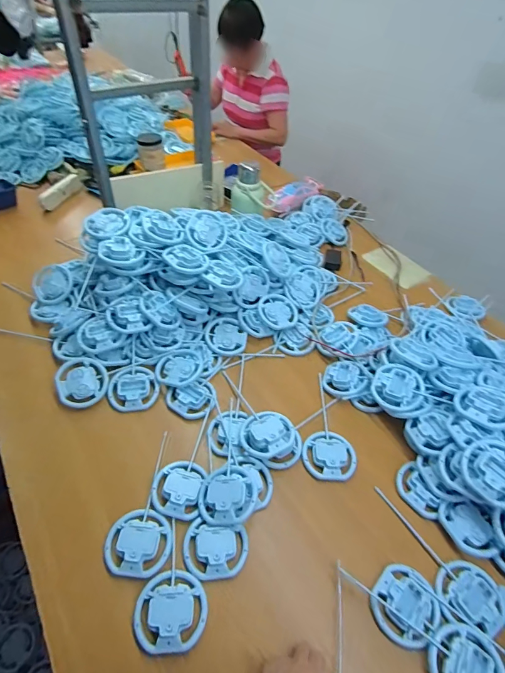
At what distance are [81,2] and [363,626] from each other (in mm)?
1350

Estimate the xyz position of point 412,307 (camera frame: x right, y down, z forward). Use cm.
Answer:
(45.0, -8.2, 106.2)

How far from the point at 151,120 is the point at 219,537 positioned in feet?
5.74

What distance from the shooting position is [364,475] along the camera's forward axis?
0.75 metres

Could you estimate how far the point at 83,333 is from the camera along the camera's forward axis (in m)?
0.84

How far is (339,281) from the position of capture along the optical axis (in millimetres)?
1146

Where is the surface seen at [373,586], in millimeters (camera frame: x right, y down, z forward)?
(198, 409, 618)

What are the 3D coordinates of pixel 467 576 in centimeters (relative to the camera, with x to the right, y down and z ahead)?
(35.4, 39.5, 62.3)

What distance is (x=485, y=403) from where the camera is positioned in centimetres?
69.6

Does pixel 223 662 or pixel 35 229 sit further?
pixel 35 229

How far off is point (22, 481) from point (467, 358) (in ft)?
3.08

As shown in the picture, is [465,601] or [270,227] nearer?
[465,601]

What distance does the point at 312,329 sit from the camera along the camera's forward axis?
98.3 centimetres

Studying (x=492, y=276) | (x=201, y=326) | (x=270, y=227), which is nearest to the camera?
(x=201, y=326)

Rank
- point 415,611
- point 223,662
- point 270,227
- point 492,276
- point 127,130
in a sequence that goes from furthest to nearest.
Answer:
point 492,276 > point 127,130 > point 270,227 > point 415,611 > point 223,662

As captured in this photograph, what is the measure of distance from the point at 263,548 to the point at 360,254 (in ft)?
3.18

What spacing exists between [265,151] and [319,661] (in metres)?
2.21

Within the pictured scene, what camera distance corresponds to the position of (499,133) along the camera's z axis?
2.04 metres

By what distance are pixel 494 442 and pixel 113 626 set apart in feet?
2.26

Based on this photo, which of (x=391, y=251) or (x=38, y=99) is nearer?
(x=391, y=251)

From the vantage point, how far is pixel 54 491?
680mm

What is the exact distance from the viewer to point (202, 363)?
2.873 feet

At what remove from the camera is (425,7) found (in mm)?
2065
